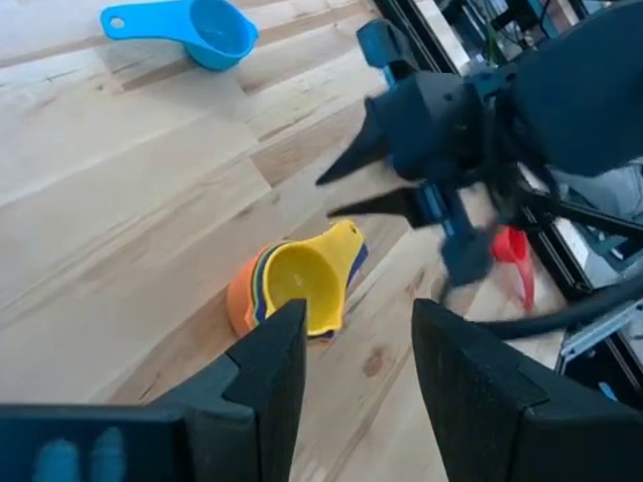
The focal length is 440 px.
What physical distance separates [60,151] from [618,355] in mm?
868

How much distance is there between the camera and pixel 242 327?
1.107 ft

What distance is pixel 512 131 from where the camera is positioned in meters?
0.234

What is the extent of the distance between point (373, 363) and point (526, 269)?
328 millimetres

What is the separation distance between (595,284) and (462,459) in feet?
2.650

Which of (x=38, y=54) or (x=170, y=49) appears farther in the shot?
(x=170, y=49)

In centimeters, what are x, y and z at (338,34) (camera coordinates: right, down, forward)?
(2.2, -27.2, 57.6)

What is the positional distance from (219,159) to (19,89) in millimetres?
156

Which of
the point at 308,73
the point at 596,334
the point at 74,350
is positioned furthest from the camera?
the point at 596,334

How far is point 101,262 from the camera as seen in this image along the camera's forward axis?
1.026 ft

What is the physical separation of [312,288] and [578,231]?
0.712 meters

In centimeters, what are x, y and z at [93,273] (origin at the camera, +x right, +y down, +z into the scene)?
(-16.0, 2.3, 30.8)

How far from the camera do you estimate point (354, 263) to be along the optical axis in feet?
1.270

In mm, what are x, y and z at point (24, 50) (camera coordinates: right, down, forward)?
(-221, -142, 326)

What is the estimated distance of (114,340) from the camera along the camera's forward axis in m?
0.302

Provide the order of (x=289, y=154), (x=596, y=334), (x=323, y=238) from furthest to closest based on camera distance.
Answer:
(x=596, y=334) → (x=289, y=154) → (x=323, y=238)

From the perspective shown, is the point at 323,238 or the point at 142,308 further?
the point at 323,238

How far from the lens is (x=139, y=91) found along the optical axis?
373mm

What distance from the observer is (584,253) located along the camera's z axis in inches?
32.53

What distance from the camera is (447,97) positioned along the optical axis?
9.19 inches

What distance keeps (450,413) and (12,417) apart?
0.233ft

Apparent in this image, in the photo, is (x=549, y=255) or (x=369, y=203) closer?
(x=369, y=203)

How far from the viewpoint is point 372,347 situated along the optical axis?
0.442 m
